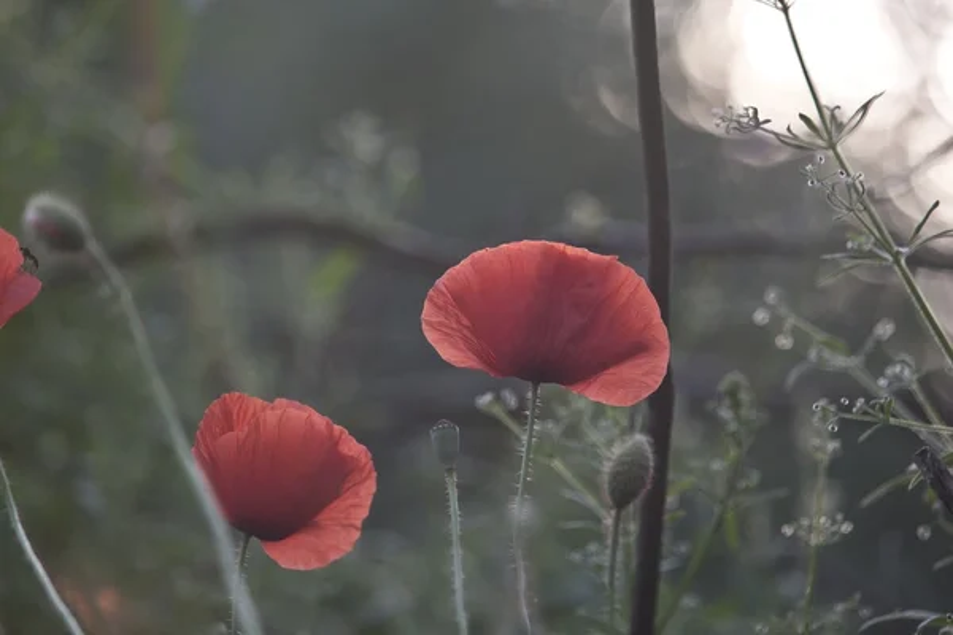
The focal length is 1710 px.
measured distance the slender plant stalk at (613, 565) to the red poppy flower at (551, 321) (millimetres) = 64
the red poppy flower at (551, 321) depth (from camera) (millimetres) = 437
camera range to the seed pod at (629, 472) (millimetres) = 418
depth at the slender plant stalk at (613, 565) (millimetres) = 425
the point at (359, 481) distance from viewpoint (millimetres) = 444
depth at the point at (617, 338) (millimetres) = 428
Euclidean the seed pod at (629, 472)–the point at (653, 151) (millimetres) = 80
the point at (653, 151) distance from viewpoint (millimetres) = 424
